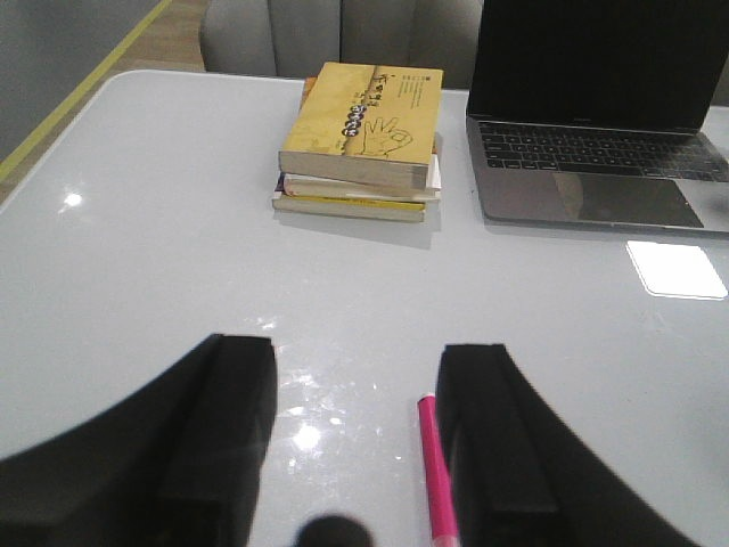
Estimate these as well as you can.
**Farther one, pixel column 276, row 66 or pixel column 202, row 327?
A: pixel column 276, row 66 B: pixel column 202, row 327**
A

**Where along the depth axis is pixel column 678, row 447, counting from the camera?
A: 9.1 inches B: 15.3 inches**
B

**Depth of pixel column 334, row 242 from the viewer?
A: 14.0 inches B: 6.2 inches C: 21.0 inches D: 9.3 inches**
C

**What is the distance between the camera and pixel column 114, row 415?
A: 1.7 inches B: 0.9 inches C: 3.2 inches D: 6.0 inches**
C

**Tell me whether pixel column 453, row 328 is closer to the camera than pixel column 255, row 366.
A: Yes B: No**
B

